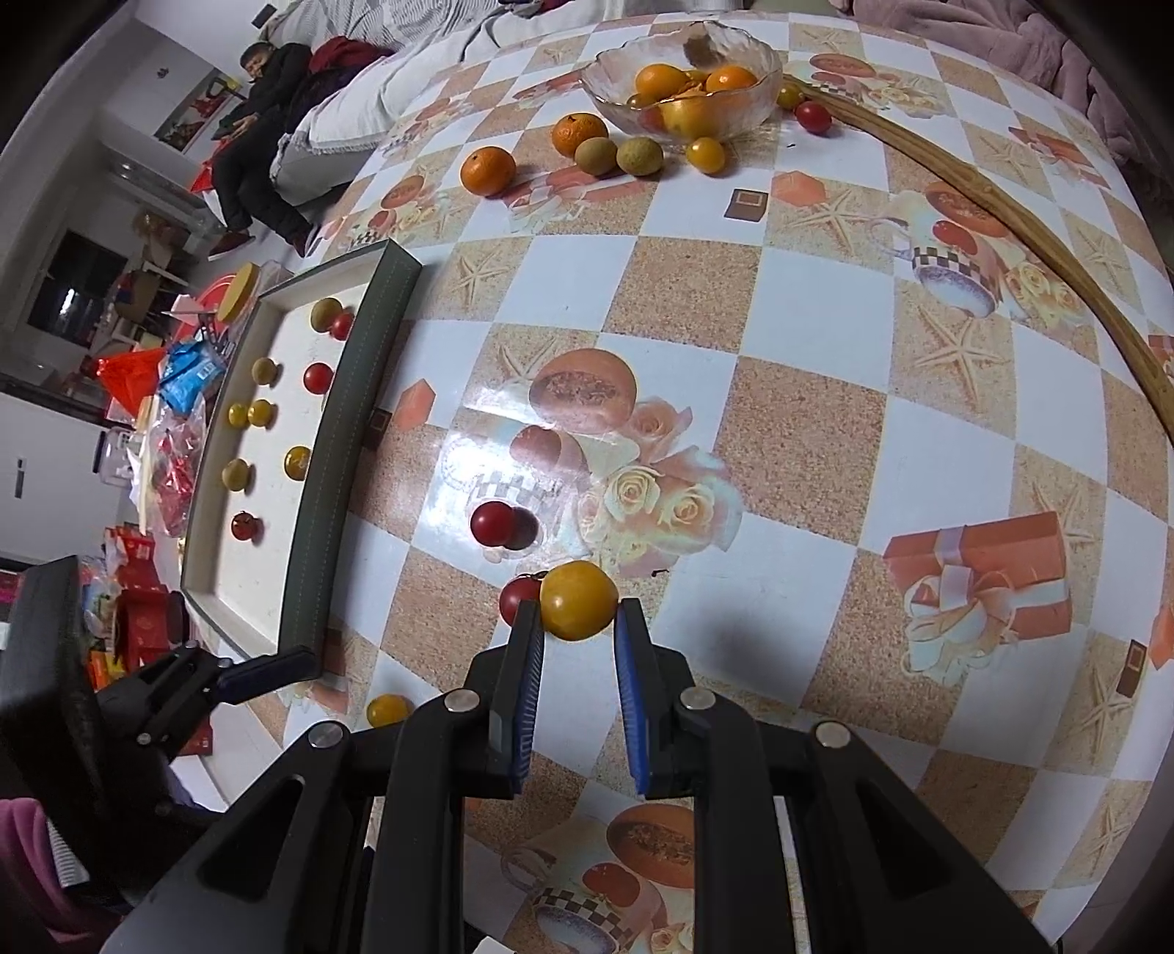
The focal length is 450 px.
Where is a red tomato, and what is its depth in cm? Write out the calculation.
Location: (491, 525)
Edges: (492, 500), (492, 546)
Apparent span = 546 − 500 = 46 px
True span ≈ 1.9 cm
Depth = focal length × true span ÷ apparent span = 450 × 1.9 ÷ 46 = 18.6 cm
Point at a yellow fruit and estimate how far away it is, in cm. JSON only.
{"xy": [642, 157], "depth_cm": 19.6}
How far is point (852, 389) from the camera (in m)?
0.153
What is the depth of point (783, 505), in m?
0.158
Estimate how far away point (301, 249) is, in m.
1.515
